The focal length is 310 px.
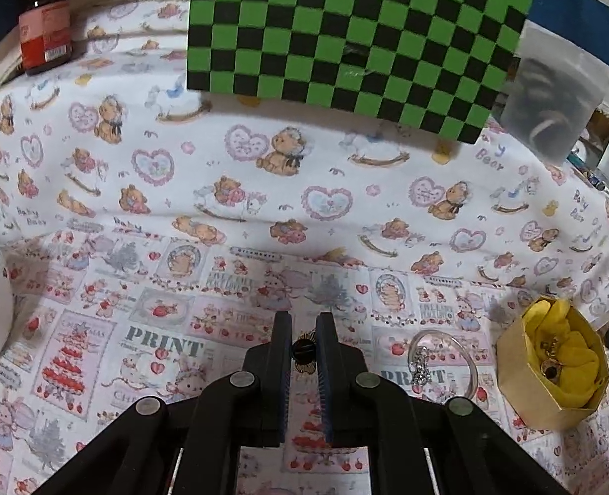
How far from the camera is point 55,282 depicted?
191mm

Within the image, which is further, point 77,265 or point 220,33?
point 77,265

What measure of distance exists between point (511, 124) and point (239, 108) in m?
0.23

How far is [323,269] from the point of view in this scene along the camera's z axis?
0.835ft

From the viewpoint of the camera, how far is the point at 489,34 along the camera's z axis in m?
0.11

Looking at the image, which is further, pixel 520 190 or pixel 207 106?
pixel 520 190

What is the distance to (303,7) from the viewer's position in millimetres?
110

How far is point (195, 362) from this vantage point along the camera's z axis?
6.87 inches

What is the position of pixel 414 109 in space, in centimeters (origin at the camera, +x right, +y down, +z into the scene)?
(6.1, -7.5, 14.8)

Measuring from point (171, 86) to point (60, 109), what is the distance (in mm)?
102

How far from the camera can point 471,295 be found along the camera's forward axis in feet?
0.86

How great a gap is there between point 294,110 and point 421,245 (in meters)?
0.15

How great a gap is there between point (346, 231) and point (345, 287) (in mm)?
46

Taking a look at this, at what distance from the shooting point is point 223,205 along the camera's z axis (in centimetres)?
22.3

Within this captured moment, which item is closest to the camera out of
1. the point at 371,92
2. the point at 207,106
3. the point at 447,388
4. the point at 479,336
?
the point at 371,92

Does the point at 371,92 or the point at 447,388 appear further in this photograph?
the point at 447,388

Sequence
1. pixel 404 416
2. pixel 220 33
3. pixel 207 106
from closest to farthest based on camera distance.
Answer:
pixel 404 416, pixel 220 33, pixel 207 106

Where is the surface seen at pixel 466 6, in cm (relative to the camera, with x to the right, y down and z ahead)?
(8.1, -11.9, 9.9)

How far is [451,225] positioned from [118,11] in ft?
1.26

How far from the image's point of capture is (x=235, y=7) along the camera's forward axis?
0.11 meters

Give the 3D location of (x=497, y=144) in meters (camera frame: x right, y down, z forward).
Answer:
(0.142, -0.075, 0.181)

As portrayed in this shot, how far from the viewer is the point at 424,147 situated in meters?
0.18

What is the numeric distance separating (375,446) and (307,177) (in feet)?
0.58
